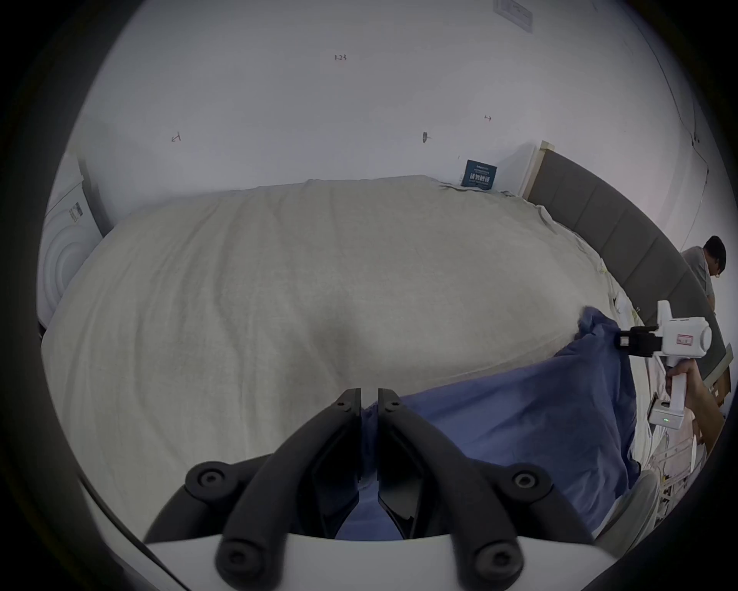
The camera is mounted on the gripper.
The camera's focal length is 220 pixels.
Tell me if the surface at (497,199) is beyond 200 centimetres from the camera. no
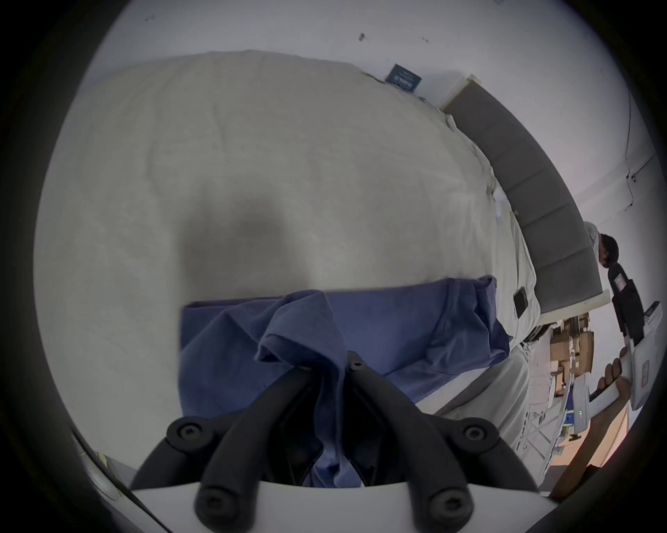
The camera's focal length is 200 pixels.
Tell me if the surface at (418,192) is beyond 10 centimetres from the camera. yes
